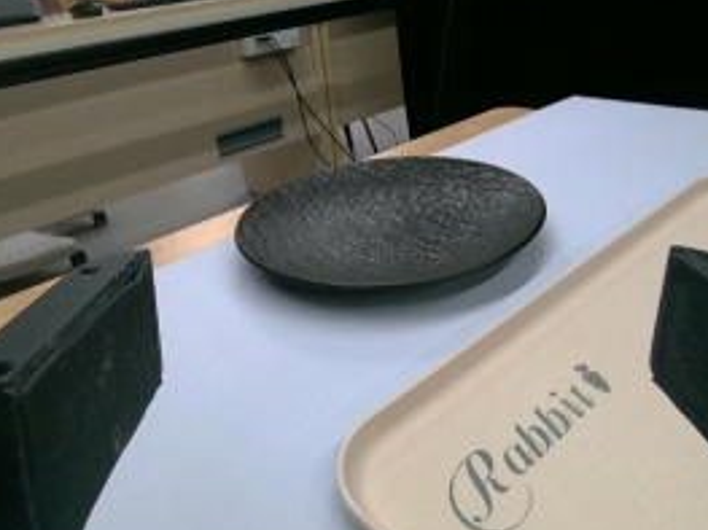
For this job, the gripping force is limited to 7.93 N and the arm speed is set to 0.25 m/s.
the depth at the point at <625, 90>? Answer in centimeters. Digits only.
123.5
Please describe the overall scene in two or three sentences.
A round, dark plate with a textured surface rests on a white covering over a table with a wooden edge, and a beige tray bearing printed lettering lies at the lower right. Dark gripper fingers are visible at the left and right edges. In the background are another desk or bench and some hanging cables.
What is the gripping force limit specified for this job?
7.93 N
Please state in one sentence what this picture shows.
The picture shows a dark textured plate and a beige tray on a white surface, viewed between two dark gripper fingers.
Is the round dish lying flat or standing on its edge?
Lying flat
